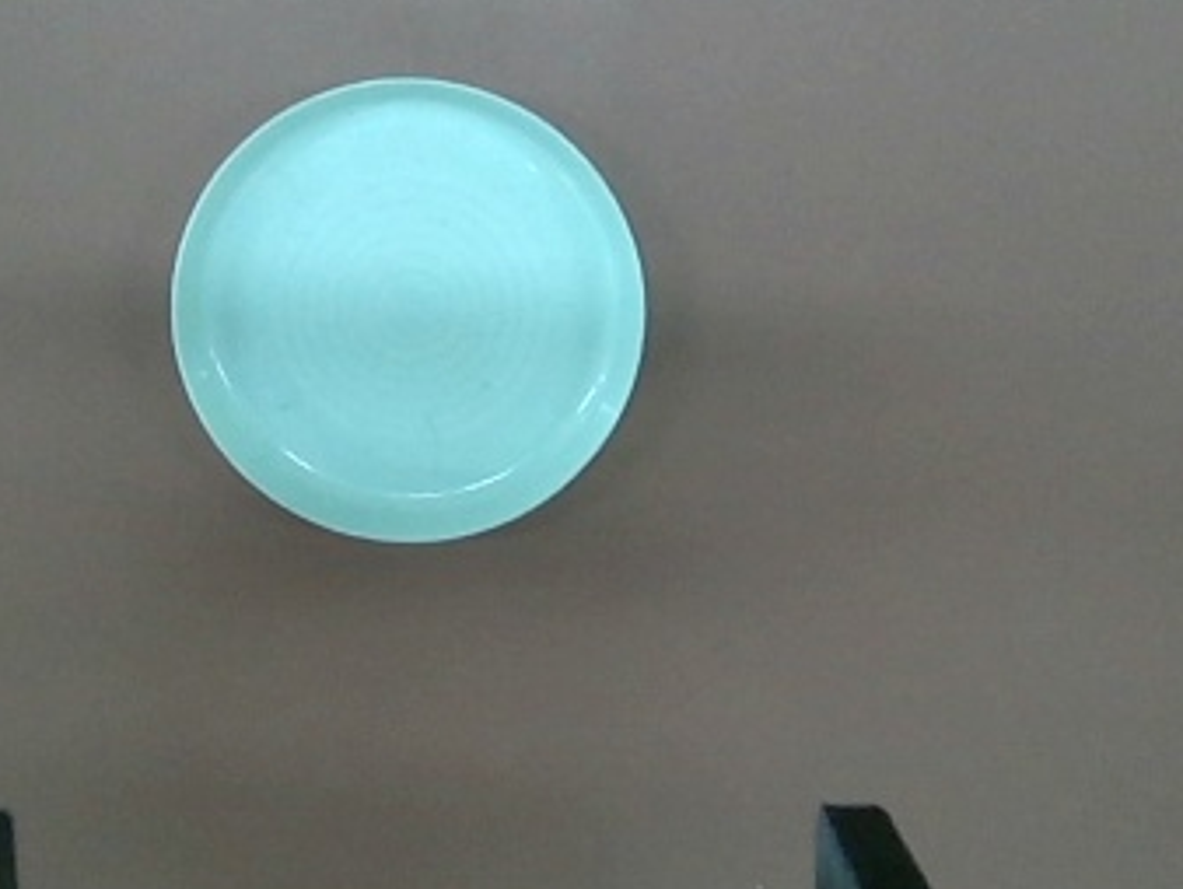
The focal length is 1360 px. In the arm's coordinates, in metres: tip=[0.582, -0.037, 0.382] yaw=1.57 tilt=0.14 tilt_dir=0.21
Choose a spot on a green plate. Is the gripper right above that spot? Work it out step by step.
Green plate: pixel (411, 309)
Spot straight below the gripper: (449, 270)
Offset right in the picture ≈ -0.016 m
Offset up in the picture ≈ -0.015 m
Picture right, in the arm's axes = (cos(yaw), sin(yaw)) = (cos(1.57), sin(1.57)) = (0.001, 1.000)
Picture up, in the arm's axes = (-sin(yaw), cos(yaw)) = (-1.000, 0.001)
Move = offset right × picture right + offset up × picture up = -0.016 × (0.001, 1.000) + (-0.015) × (-1.000, 0.001) = (0.015, -0.016) m
Target = tip + move = (0.582, -0.037) + (0.015, -0.016) = (0.597, -0.053) m
Distance to move = √(0.015² + (-0.016)²) = 0.022 m
Lined up (within 0.02 m)? 0.022 ≥ 0.02, so no
